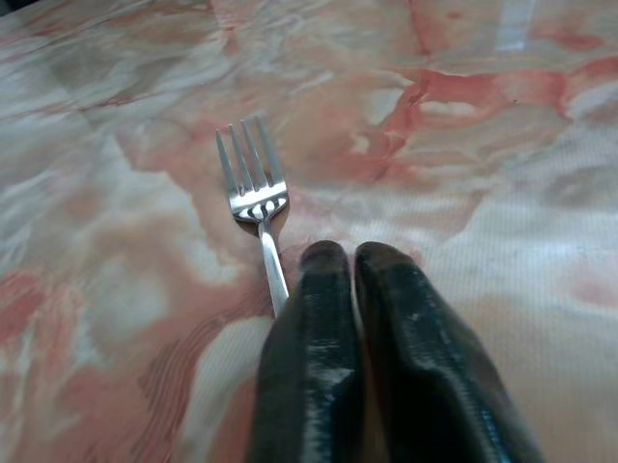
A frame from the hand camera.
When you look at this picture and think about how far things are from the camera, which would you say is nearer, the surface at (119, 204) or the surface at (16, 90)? surface at (119, 204)
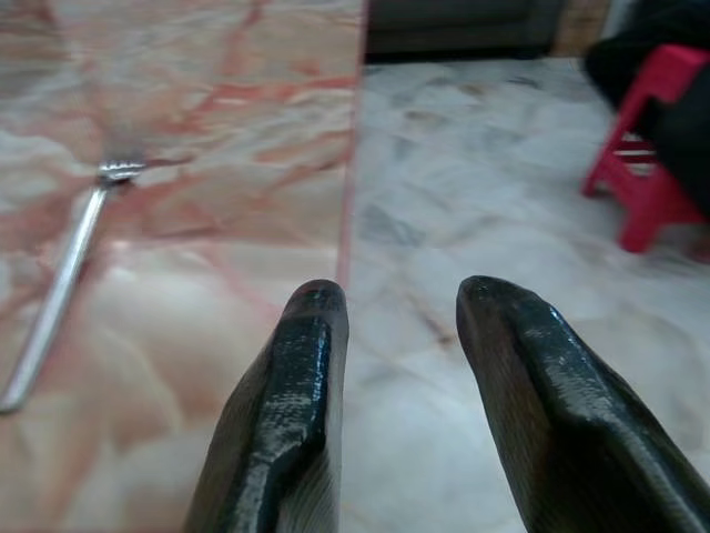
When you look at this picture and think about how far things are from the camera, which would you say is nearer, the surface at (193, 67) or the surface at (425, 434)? surface at (193, 67)
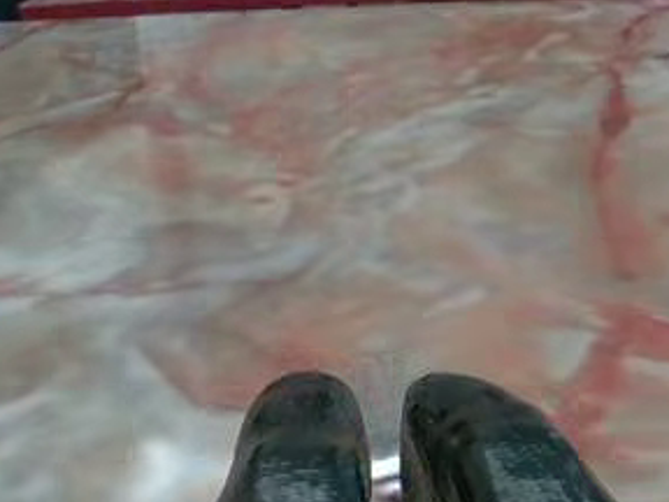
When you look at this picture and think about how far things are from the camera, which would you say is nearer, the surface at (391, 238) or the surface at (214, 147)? surface at (391, 238)
